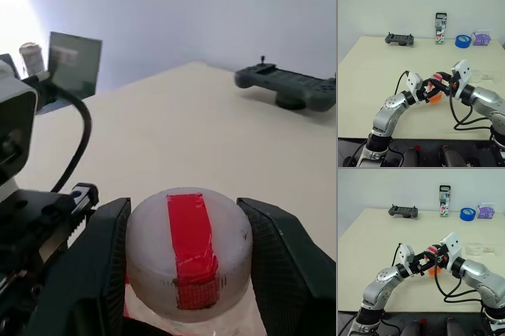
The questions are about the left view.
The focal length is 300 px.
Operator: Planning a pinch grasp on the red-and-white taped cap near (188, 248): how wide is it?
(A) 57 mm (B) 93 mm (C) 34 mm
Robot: (C) 34 mm
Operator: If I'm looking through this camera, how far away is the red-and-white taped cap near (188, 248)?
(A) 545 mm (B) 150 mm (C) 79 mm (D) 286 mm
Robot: (C) 79 mm
